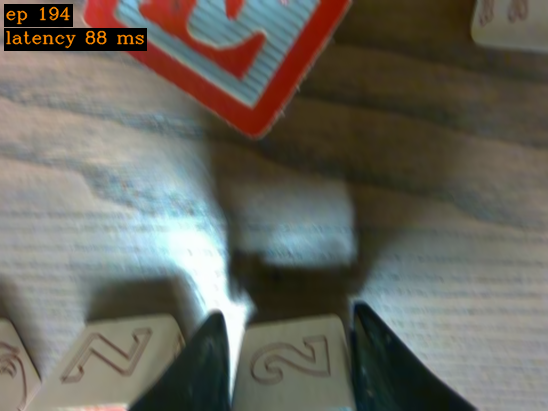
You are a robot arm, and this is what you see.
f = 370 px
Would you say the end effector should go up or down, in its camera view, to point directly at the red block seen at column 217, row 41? Up, in the image.
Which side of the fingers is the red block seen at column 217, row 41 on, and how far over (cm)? About 0.8cm left.
